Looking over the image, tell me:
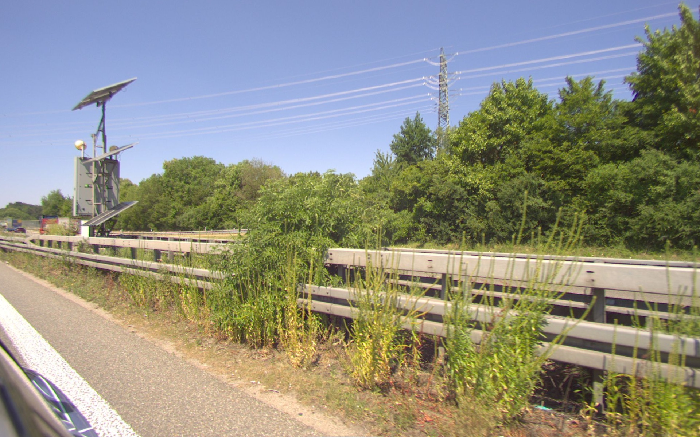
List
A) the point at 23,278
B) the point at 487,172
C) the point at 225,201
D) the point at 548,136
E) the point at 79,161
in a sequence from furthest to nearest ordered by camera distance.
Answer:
the point at 225,201, the point at 487,172, the point at 548,136, the point at 79,161, the point at 23,278

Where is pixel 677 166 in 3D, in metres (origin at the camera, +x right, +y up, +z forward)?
(18.15, 2.66, 19.83)

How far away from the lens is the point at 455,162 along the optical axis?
90.9ft

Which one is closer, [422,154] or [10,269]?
[10,269]

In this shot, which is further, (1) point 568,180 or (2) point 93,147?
(1) point 568,180

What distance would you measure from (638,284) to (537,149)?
2470 cm

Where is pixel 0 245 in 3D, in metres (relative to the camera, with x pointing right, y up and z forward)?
(-18.54, -1.50, 19.58)

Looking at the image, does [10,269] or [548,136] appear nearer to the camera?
[10,269]

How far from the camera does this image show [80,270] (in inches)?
403

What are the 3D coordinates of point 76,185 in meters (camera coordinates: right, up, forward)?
(-9.41, 1.09, 12.77)

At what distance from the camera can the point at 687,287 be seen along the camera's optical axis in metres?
2.45

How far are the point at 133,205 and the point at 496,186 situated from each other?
22433 millimetres

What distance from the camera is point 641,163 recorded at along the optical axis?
1942 cm

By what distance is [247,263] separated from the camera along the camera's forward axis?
7.38 m

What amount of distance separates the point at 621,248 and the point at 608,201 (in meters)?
2.73

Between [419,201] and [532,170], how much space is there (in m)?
8.38

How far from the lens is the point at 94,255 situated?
9661mm

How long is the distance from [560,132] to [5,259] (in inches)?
1206

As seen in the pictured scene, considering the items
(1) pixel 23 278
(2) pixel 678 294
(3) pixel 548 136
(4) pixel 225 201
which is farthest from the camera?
(4) pixel 225 201

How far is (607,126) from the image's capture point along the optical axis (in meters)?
23.0

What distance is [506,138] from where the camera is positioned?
27164 mm

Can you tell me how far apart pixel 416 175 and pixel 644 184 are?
1446 centimetres

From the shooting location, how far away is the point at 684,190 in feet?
62.4
